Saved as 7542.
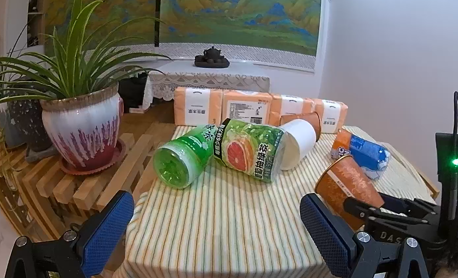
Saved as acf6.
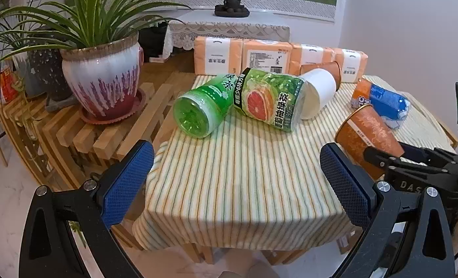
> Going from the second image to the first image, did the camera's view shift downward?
no
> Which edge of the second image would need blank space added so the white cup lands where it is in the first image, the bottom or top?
top
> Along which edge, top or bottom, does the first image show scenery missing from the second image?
top
